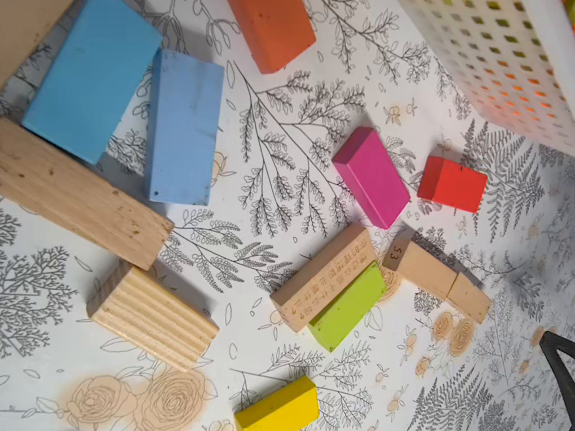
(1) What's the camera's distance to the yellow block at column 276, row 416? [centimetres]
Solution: ~24.9 centimeters
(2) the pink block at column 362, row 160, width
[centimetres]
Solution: ~3.2 centimeters
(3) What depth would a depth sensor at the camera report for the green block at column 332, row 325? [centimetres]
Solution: ~25.3 centimeters
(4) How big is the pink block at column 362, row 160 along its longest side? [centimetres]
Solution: ~6.1 centimeters
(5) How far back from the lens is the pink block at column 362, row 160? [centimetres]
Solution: ~22.7 centimeters
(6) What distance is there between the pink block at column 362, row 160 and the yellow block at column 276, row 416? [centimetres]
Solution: ~16.2 centimeters
